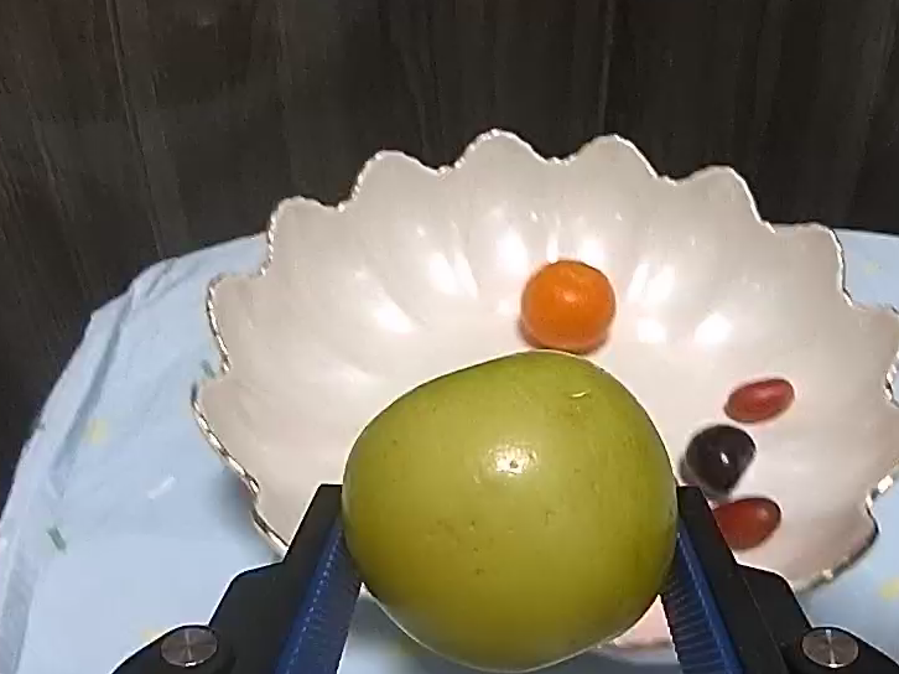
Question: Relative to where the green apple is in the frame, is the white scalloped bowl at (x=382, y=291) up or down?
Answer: up

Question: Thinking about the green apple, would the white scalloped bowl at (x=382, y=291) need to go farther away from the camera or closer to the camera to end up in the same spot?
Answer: closer

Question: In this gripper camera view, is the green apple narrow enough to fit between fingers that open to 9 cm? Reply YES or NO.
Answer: YES

